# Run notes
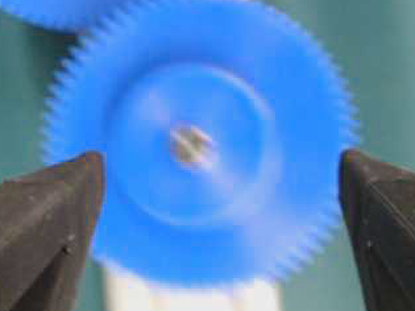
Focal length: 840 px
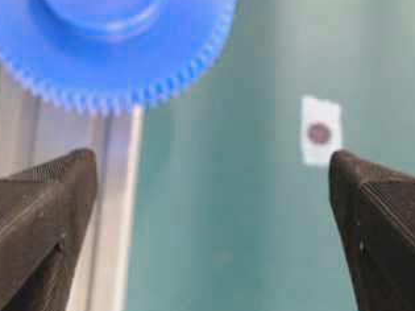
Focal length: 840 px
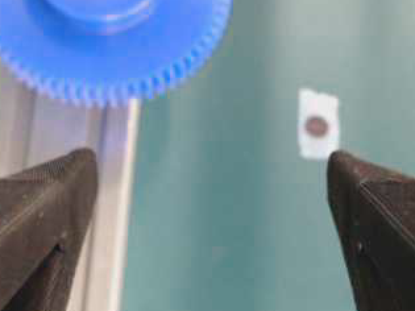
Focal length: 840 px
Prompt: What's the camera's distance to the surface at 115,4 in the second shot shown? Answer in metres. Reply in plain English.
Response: Roughly 0.309 m.

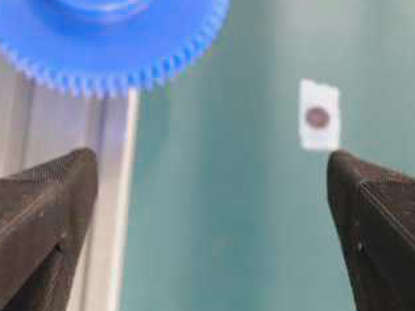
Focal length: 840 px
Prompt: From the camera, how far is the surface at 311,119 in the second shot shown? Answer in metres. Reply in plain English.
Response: The depth is 0.376 m.

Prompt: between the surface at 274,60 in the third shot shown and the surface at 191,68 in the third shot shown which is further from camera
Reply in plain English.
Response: The surface at 274,60 in the third shot shown is the more distant one.

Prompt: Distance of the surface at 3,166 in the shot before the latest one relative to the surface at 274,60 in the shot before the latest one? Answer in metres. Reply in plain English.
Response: ~0.129 m

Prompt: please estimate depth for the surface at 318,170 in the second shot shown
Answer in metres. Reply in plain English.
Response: It's 0.369 m away.

